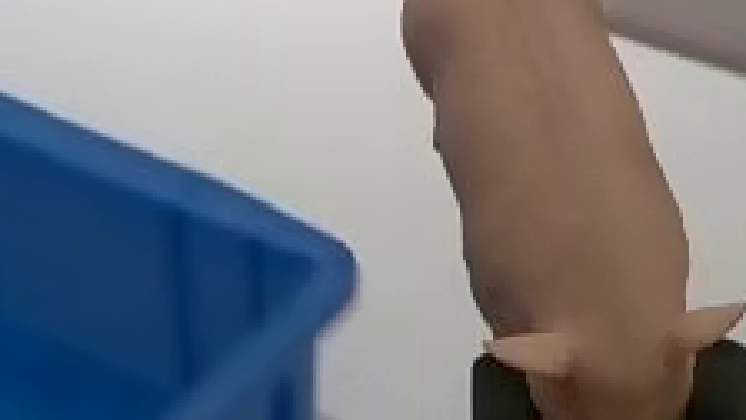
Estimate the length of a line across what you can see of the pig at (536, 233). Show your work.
Physical span: about 2.8 cm
Endpoints: (466, 267), (659, 176)
Span in pixels = sqrt((659 - 466)^2 + (267 - 176)^2) = 213 px
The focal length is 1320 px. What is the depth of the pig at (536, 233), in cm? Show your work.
Distance = focal length * physical span / span in pixels = 1320 * 2.8 / 213 = 17.4 cm
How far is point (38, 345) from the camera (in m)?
0.367
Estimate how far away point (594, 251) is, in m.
0.166
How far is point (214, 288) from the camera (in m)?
0.334
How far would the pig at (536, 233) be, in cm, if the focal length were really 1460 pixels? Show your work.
Distance = focal length * physical span / span in pixels = 1460 * 2.8 / 213 = 19.2 cm
